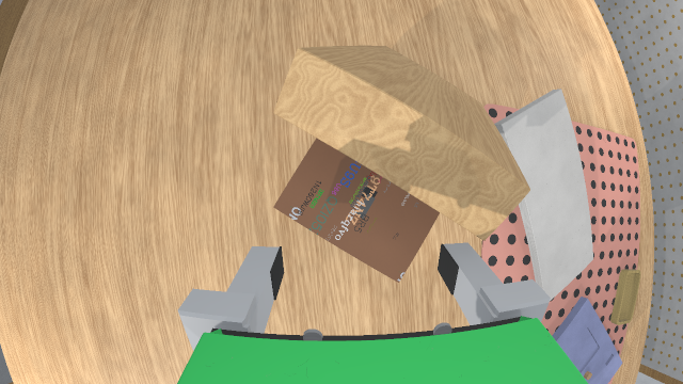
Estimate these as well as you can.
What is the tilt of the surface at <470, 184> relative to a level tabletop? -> about 38 degrees
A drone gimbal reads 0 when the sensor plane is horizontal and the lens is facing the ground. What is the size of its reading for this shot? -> about 5 degrees
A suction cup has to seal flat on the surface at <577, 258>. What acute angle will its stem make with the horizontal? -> about 73 degrees
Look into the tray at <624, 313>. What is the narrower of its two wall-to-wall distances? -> about 3 centimeters
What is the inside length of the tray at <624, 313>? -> about 6 centimeters
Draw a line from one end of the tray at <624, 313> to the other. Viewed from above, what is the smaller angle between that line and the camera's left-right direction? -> about 82 degrees
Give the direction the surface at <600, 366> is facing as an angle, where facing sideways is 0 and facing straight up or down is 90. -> about 88 degrees
